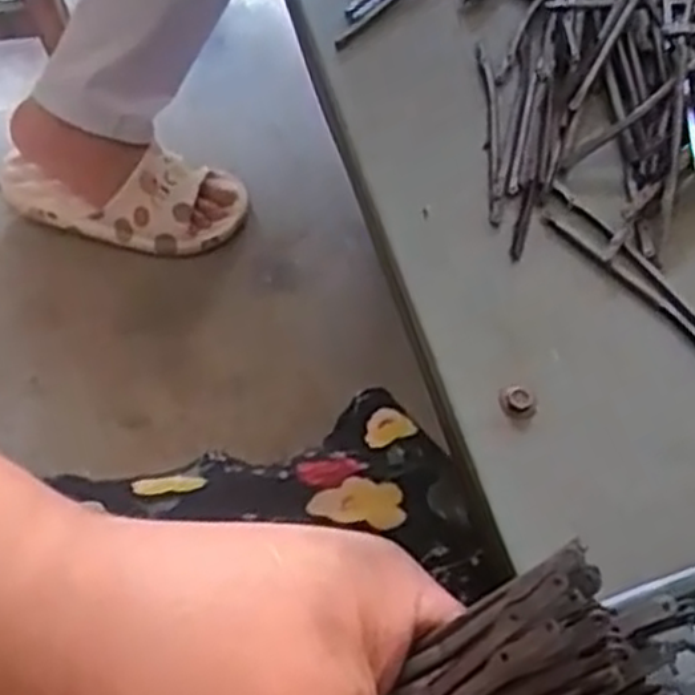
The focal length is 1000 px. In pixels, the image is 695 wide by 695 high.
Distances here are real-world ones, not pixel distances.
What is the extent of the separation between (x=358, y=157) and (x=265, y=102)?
2.376 feet

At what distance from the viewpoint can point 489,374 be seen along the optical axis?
373 millimetres

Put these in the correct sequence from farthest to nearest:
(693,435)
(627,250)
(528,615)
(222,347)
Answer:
(222,347)
(627,250)
(693,435)
(528,615)

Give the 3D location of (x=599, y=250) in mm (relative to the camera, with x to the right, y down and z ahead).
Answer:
(102, -39, 400)

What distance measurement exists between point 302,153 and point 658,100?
70.7 centimetres

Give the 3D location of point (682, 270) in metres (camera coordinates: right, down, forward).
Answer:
(0.134, -0.031, 0.397)

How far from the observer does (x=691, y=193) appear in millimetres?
407

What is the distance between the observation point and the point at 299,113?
1105 mm

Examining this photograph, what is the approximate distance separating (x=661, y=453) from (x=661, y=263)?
0.270 feet

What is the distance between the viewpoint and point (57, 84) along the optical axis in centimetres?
90.8

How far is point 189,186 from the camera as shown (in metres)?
0.977

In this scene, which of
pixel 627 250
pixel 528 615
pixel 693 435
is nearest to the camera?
pixel 528 615

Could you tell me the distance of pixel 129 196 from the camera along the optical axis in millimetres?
953

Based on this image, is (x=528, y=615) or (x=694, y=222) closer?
(x=528, y=615)

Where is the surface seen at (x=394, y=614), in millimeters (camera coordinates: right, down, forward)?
(10, 59, 224)

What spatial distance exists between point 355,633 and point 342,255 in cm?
81.3

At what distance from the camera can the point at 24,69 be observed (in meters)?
1.101

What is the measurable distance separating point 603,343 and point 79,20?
67.3 centimetres

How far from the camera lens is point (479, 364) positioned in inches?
14.78

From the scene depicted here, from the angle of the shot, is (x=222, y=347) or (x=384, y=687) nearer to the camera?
(x=384, y=687)

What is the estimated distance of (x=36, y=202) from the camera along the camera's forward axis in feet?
3.192
